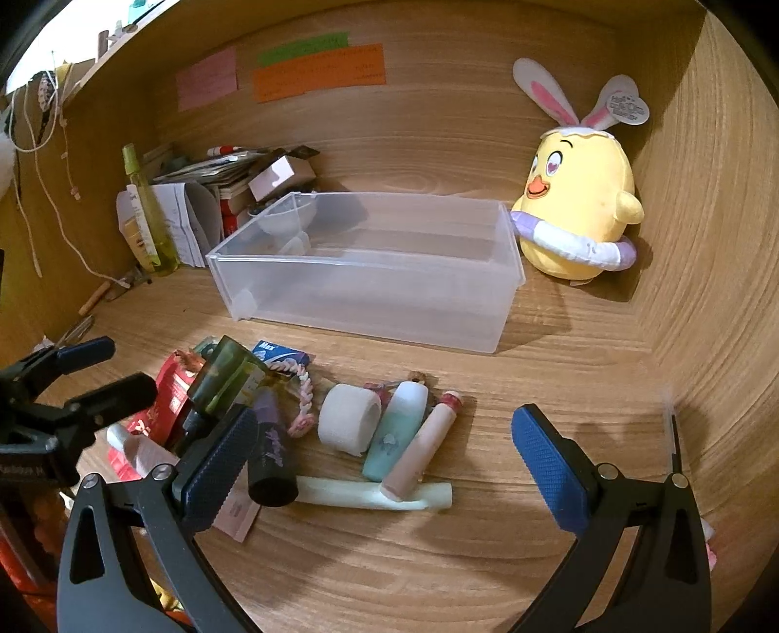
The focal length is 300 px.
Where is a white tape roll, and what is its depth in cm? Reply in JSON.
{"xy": [350, 414], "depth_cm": 15.9}
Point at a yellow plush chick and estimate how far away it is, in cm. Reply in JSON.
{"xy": [580, 187], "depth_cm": 21.9}
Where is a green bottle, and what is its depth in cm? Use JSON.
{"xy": [158, 242], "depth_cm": 35.2}
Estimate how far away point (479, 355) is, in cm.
23.5
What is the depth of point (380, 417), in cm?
18.2
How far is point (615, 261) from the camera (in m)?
0.211
